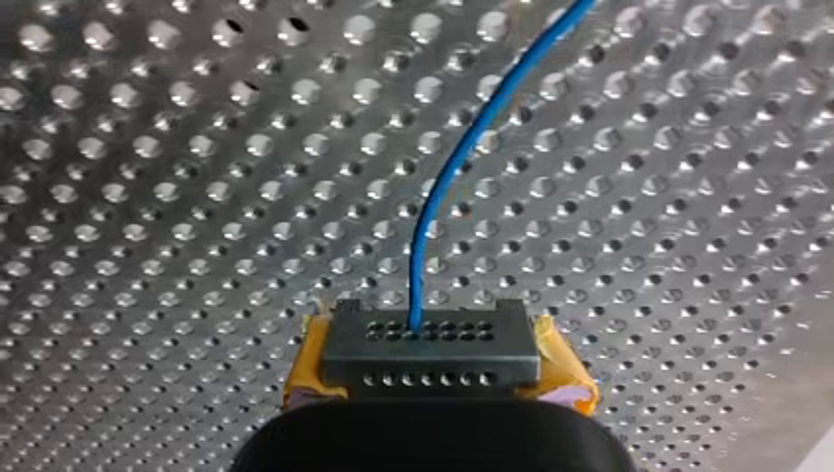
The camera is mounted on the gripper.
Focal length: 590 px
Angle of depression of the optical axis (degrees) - 48 degrees
